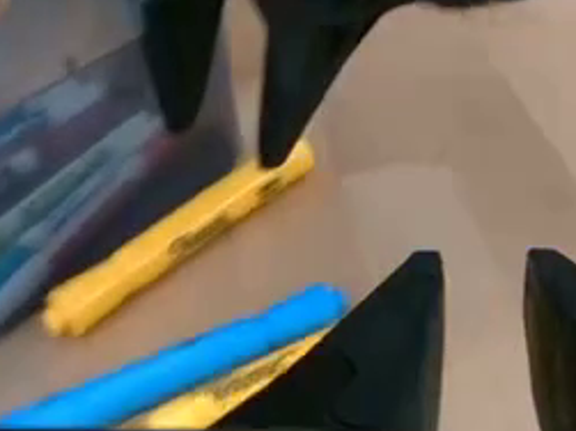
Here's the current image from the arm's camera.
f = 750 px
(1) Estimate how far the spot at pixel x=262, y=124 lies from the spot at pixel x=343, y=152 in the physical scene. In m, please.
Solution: 0.10 m.
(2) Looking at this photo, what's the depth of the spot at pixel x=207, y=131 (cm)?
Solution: 32 cm.
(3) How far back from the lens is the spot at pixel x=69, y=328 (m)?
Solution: 0.28 m.
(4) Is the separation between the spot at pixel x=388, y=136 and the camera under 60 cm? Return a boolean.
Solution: True
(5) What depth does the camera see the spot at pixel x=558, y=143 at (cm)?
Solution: 31 cm.
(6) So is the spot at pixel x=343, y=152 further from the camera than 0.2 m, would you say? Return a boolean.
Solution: True
